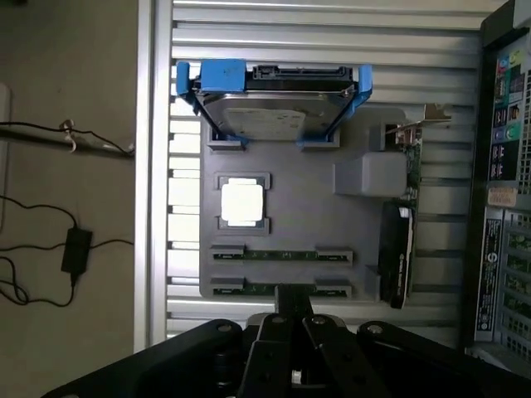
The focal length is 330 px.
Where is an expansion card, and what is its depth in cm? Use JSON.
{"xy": [397, 258], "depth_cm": 27.9}
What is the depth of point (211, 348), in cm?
9.3
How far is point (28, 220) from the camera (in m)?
1.193
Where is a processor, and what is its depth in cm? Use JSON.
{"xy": [242, 201], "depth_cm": 33.6}
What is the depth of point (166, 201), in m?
0.360
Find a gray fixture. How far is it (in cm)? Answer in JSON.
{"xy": [310, 220], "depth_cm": 34.8}
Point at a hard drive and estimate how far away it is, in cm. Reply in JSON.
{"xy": [274, 120], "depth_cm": 25.6}
